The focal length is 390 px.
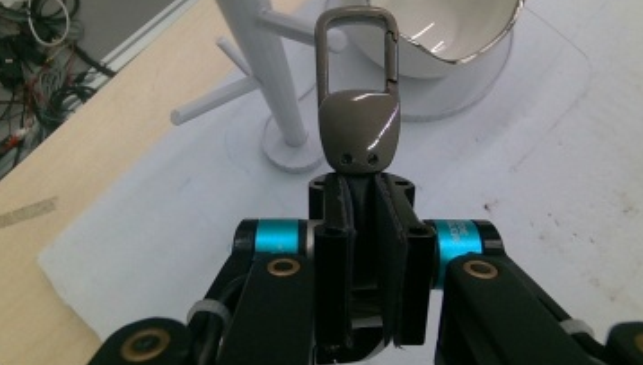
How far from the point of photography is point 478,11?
315mm

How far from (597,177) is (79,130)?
1.528ft

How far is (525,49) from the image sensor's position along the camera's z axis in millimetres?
351

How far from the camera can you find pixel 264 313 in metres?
0.062

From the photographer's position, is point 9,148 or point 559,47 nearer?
point 559,47

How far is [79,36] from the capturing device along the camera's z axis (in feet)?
3.593

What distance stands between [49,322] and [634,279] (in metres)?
0.486

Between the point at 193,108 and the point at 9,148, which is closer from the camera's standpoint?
the point at 193,108

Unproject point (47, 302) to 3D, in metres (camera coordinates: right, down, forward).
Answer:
(-0.236, 0.104, 0.331)

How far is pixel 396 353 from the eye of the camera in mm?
305

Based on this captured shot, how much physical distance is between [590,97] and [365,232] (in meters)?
0.332

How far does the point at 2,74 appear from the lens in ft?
3.484

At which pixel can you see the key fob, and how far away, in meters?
(356, 128), 0.119 meters

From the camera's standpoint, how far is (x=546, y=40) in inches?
13.85

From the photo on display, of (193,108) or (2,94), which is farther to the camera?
(2,94)

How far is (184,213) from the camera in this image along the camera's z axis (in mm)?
331

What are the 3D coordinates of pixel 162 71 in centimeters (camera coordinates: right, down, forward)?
(-15.4, -10.7, 37.6)

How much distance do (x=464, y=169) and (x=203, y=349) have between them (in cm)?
30.8
